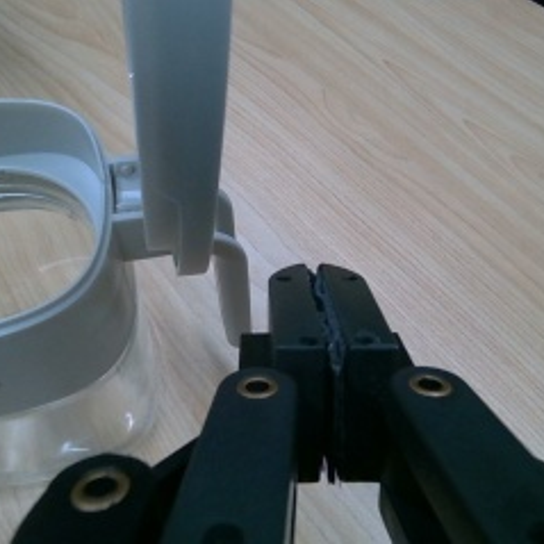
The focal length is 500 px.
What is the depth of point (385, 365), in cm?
8.0
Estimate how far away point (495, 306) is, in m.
0.234
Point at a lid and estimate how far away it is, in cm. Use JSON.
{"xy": [178, 26], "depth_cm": 6.9}
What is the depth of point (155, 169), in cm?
9.0
